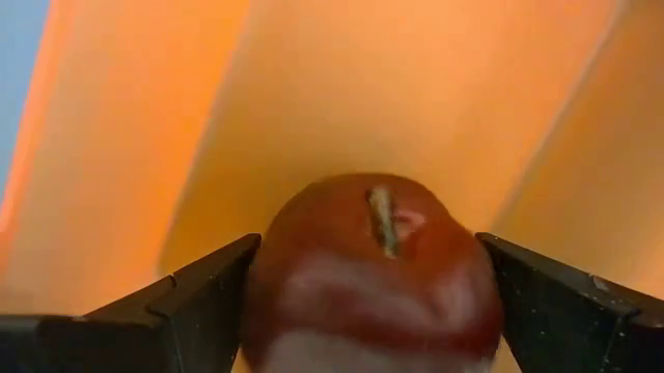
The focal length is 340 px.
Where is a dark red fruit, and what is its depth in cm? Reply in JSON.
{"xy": [375, 275], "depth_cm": 7.2}
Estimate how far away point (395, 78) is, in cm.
10.3
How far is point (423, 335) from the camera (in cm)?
6.9
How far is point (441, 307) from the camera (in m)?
0.071
